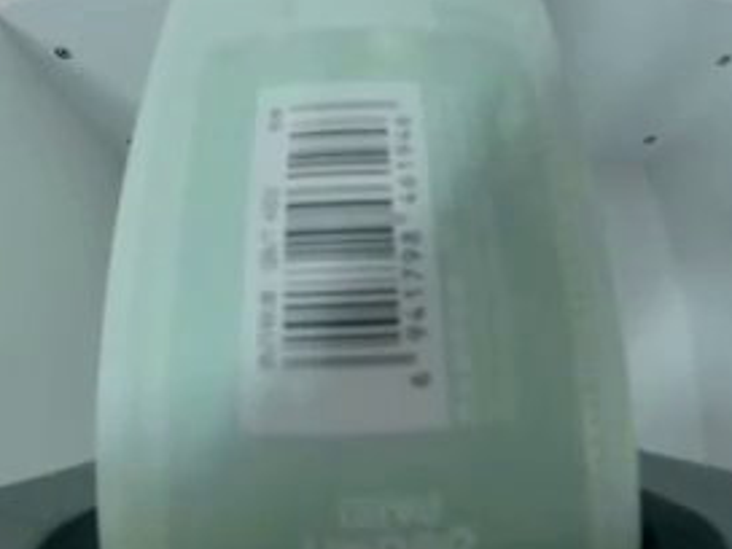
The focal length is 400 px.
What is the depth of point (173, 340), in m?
0.071
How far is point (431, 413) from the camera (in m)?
0.068
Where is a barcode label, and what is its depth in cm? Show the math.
Pixel: (340, 321)
Opposite edges: (248, 259), (434, 259)
Span in pixels = 434 - 248 = 186 px
True span ~ 3.5 cm
Depth = focal length * true span / span in pixels = 400 * 3.5 / 186 = 7.5 cm
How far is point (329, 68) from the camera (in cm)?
9.1
